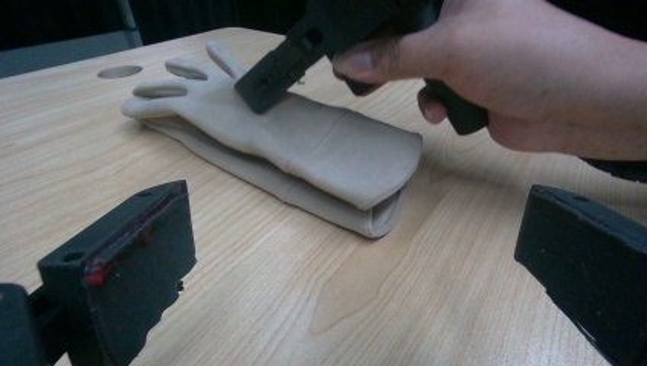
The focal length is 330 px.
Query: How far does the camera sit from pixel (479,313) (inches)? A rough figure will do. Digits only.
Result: 6
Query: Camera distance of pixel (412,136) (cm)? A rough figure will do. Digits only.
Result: 19
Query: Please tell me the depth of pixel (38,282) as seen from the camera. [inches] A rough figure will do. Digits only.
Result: 6
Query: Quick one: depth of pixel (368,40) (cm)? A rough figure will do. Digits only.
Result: 17
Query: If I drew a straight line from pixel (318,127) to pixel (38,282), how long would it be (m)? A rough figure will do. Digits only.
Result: 0.16
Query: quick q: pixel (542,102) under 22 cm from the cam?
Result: yes
